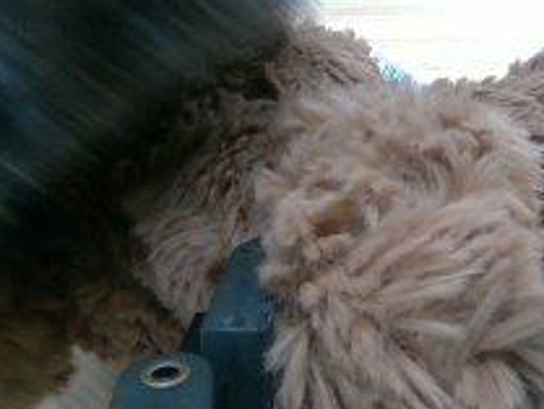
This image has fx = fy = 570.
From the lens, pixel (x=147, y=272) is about 10.8 cm away.
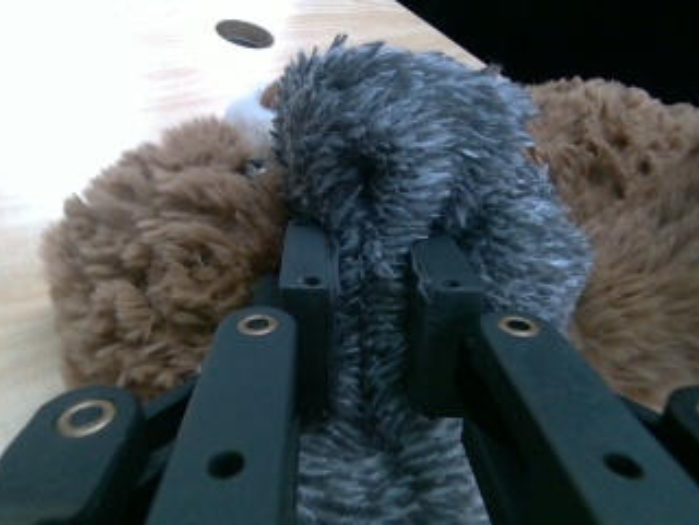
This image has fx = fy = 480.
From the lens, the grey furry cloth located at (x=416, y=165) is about 9.9 cm away.
